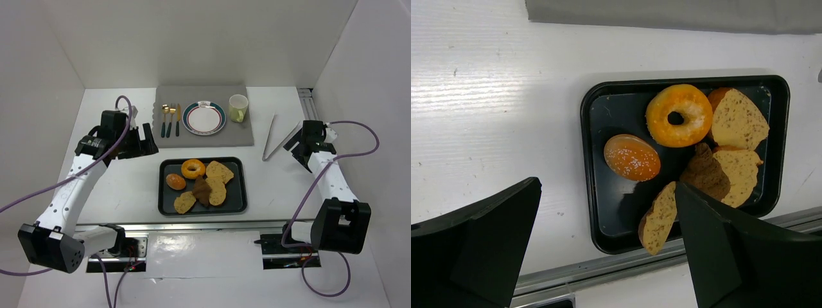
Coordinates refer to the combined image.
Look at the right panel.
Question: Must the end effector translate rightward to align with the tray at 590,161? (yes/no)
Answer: no

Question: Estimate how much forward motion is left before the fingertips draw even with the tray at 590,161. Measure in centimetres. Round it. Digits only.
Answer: 12

